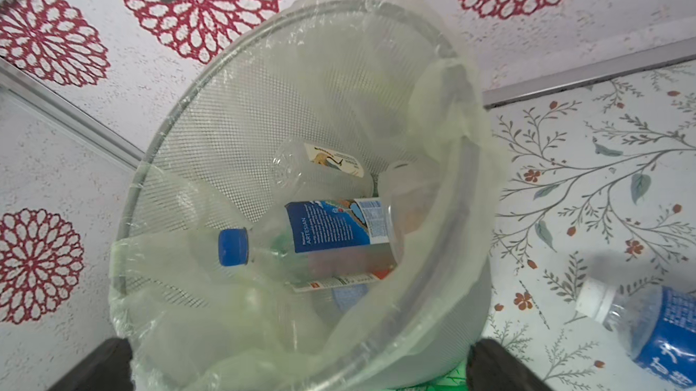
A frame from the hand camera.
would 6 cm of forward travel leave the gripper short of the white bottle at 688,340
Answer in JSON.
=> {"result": true}
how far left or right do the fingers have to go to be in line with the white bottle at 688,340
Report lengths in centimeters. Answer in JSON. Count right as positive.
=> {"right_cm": 27.0}
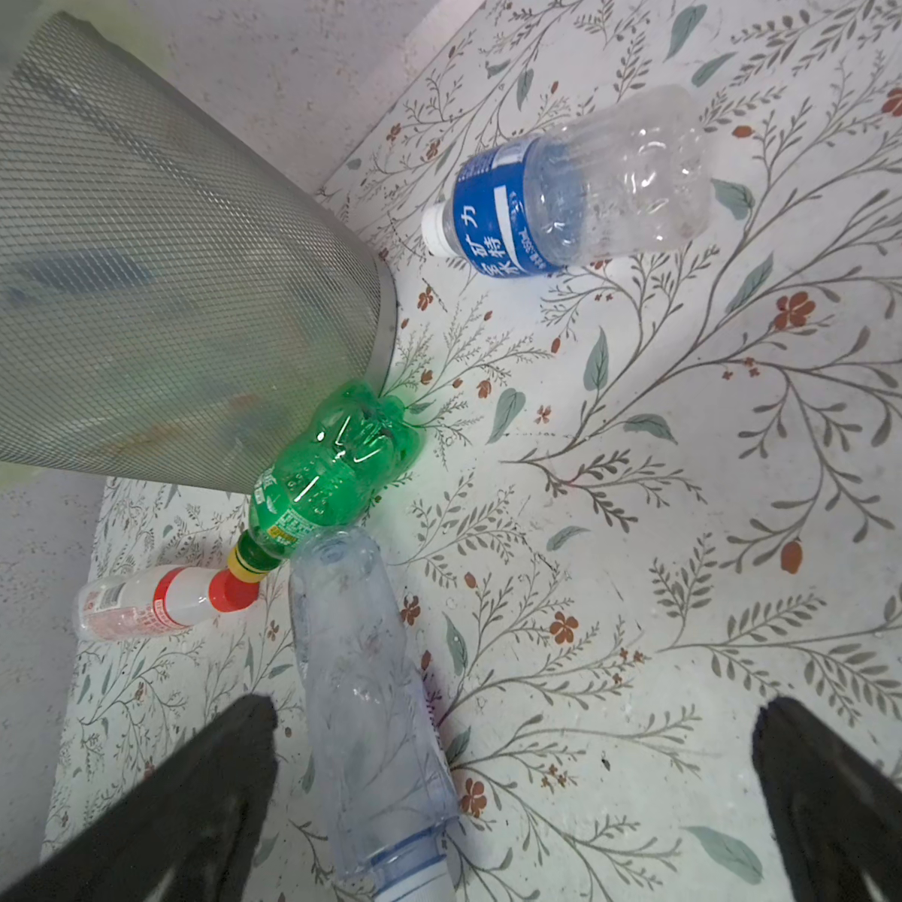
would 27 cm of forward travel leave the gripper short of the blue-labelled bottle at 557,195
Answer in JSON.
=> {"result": false}
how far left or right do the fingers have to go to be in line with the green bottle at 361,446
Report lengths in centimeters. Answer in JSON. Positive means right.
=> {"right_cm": -9.5}
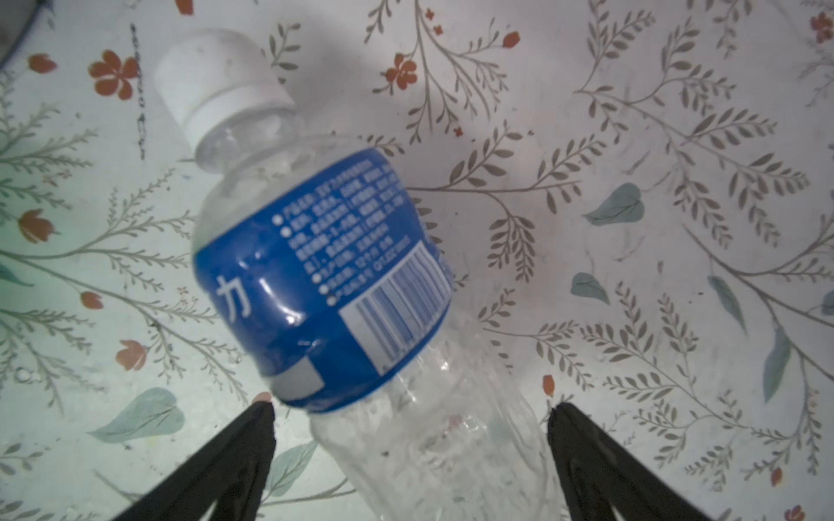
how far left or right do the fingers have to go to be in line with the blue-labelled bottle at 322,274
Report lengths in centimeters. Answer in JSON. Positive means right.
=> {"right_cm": -2.0}
